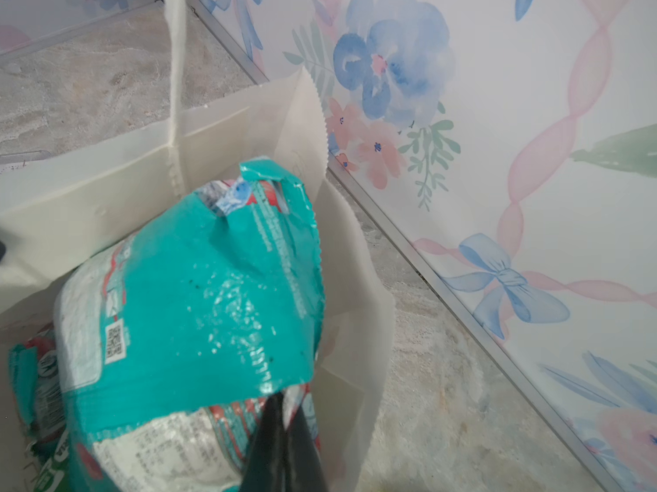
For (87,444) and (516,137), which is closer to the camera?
(87,444)

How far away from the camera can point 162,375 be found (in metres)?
0.08

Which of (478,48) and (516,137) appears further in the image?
(516,137)

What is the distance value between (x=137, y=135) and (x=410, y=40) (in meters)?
0.33

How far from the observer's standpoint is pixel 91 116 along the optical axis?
35.1cm

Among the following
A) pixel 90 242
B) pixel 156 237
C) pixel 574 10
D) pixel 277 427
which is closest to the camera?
pixel 277 427

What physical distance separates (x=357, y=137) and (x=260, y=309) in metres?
0.41

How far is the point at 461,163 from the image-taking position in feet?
1.25

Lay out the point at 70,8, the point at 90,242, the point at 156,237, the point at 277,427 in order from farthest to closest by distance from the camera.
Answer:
1. the point at 70,8
2. the point at 90,242
3. the point at 156,237
4. the point at 277,427

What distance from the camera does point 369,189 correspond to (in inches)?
19.61

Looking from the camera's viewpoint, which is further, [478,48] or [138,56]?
[138,56]

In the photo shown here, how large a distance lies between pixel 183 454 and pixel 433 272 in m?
0.47

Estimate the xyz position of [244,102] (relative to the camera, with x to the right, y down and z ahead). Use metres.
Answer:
(-0.039, -0.062, 0.131)

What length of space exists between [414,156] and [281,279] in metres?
0.37

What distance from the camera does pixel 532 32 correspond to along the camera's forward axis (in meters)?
0.28

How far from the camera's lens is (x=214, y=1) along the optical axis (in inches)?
18.73

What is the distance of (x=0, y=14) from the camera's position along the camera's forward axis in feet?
1.12

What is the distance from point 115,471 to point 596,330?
49.1cm

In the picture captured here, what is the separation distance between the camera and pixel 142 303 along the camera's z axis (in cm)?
8.8

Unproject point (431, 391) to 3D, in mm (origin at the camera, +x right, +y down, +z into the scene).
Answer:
(133, 183, 418)

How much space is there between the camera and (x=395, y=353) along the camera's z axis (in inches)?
16.32

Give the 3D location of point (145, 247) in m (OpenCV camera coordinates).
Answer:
(-0.066, 0.000, 0.097)

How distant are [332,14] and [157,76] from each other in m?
0.26
